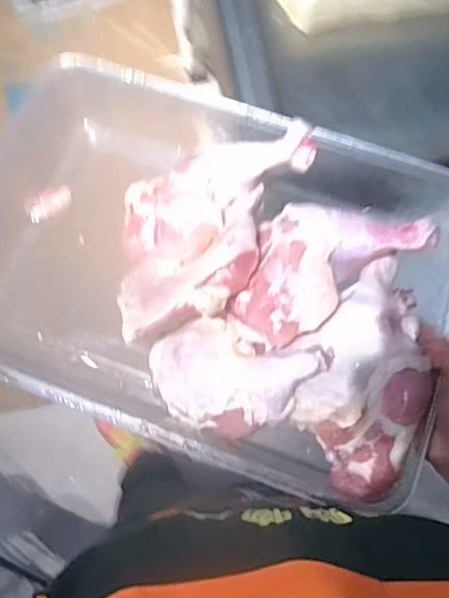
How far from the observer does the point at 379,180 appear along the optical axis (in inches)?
20.78

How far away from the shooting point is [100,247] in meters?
0.538

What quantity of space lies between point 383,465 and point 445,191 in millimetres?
242

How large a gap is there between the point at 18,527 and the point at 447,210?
130.8 cm

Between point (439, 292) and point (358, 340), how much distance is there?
13.9 cm

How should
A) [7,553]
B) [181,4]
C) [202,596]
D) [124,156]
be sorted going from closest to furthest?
[202,596] < [124,156] < [7,553] < [181,4]

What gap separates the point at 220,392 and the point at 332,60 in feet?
2.483

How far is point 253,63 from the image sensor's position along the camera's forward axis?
0.785 m

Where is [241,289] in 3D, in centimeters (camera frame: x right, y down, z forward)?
(1.4, -0.8, 46.8)

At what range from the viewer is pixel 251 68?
0.785 m

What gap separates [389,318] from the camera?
1.457ft

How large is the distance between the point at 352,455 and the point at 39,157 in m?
0.393

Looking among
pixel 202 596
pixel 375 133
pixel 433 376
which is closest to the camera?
pixel 202 596

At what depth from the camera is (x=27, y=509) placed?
1398mm

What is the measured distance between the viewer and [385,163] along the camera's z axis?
1.641ft

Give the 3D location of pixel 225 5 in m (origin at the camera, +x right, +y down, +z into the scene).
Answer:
(0.001, -0.423, 0.807)

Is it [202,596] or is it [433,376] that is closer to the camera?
[202,596]

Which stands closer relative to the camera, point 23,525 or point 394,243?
point 394,243

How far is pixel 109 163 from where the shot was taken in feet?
1.849

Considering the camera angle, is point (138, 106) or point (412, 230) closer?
point (412, 230)

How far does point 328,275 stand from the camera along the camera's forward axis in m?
0.471

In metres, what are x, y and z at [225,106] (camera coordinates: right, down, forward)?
(0.001, -0.178, 0.519)

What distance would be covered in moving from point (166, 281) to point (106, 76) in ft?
0.682
